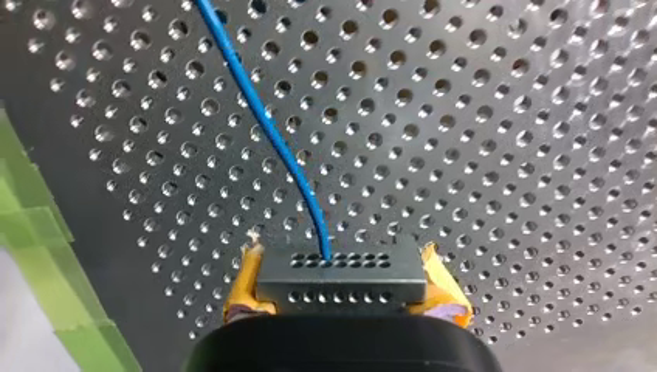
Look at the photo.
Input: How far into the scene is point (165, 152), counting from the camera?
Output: 25.7 cm
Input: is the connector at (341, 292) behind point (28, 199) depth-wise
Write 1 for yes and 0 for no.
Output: 0
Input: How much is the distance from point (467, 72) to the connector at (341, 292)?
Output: 17.0 cm
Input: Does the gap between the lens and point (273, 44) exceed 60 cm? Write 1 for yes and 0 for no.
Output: 0
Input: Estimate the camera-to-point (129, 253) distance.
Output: 29.0 cm
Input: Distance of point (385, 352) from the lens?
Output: 7.6 cm
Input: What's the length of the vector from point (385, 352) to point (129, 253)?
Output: 25.2 cm
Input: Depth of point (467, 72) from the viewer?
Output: 24.1 cm
